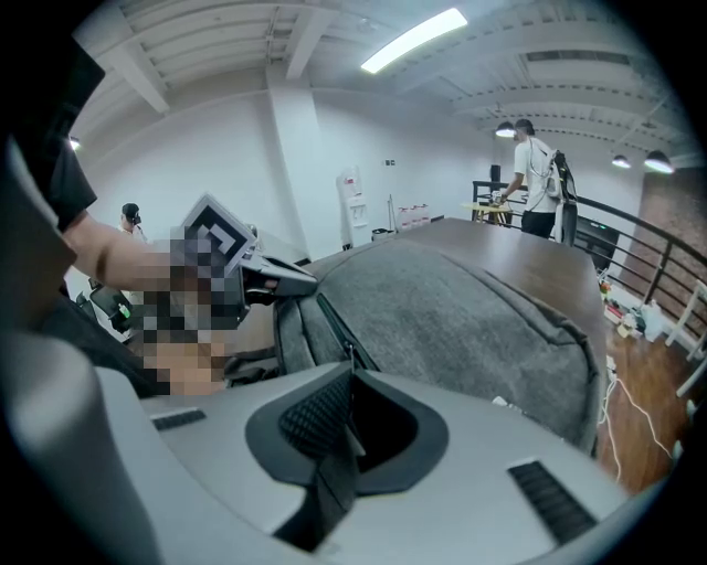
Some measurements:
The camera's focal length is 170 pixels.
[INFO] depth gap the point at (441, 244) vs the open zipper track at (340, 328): 1.5 feet
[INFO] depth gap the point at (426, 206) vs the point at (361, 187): 3.0 feet
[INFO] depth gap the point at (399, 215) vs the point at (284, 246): 2.0 feet
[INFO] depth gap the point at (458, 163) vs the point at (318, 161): 4.6 feet
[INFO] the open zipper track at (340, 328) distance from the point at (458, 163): 16.9 feet
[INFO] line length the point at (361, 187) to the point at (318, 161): 2.4 feet
